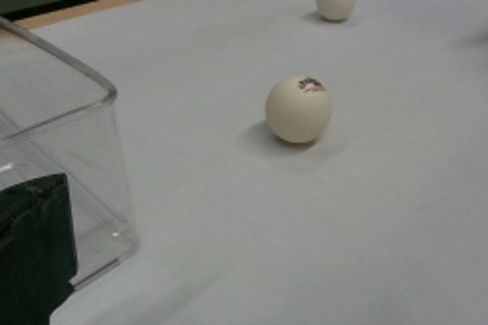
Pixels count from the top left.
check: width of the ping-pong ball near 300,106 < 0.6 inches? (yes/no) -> no
